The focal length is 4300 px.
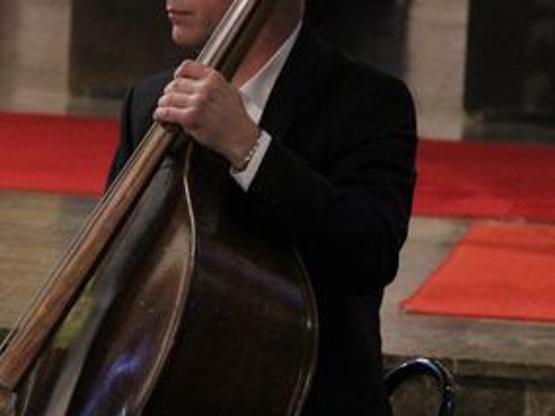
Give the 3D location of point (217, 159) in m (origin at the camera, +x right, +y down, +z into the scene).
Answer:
(-0.08, -0.07, 5.89)

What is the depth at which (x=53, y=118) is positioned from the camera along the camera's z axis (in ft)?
45.1

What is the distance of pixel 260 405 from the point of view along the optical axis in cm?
576

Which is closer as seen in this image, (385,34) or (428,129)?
(428,129)

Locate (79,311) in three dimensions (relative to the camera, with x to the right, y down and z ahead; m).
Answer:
(-0.28, 0.15, 6.07)

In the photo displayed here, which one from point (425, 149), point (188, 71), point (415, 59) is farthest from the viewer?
point (415, 59)

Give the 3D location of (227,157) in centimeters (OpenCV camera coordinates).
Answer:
(-7, -7, 581)

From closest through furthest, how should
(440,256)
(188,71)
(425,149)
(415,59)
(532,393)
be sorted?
(188,71) → (532,393) → (440,256) → (425,149) → (415,59)

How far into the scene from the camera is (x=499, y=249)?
1050 cm

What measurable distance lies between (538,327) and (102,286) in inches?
123

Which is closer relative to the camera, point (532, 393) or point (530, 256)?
point (532, 393)

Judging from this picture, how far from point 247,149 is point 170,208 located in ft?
0.46

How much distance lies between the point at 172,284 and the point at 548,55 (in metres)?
9.03

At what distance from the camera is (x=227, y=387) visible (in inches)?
225

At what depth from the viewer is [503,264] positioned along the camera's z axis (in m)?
10.2

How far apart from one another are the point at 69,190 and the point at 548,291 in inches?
88.6

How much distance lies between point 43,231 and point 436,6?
34.4 ft

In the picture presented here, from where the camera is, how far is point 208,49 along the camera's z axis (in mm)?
5760

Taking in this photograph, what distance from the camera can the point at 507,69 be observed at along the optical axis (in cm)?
1466

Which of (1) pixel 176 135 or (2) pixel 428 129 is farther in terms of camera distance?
(2) pixel 428 129

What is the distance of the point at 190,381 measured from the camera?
5690mm

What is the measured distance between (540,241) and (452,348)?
2.18 metres

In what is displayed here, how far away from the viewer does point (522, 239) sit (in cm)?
1074
